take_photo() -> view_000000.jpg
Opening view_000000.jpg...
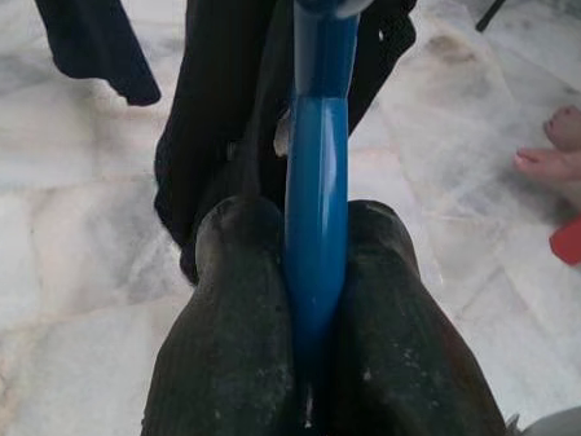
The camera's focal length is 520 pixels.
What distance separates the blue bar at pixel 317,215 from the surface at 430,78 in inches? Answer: 45.6 in
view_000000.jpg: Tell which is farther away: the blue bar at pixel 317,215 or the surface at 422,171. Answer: the surface at 422,171
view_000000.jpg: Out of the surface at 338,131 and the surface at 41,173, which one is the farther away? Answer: the surface at 41,173
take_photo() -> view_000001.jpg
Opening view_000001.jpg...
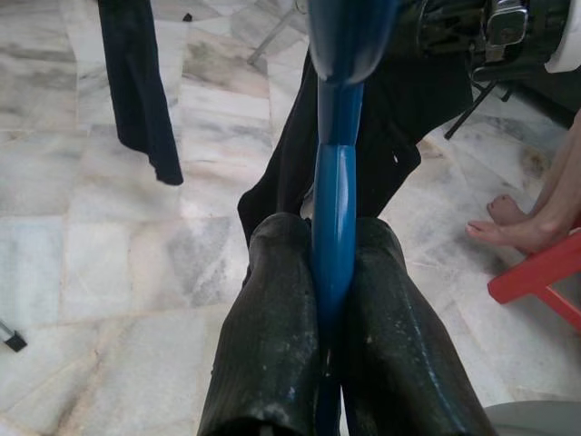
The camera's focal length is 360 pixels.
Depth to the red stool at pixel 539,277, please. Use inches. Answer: 33.6 in
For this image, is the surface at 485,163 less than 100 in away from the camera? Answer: yes
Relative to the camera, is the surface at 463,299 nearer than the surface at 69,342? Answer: no
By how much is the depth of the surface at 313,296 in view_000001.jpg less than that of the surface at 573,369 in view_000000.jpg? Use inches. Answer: 32.1 in
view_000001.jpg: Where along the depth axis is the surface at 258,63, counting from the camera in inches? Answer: 53.0 in
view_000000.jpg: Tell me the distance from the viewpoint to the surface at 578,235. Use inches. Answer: 37.0 in
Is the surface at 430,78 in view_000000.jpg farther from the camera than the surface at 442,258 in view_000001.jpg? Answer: yes
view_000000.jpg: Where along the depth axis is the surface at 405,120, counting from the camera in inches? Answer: 42.5 in
